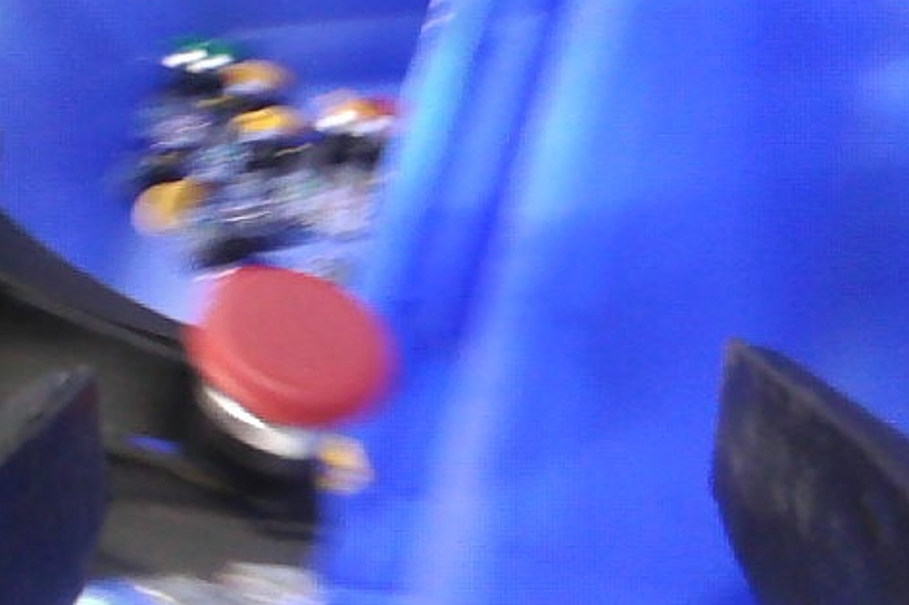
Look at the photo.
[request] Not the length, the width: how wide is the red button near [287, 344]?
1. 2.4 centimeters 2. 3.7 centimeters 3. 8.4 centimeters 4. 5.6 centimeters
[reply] 2. 3.7 centimeters
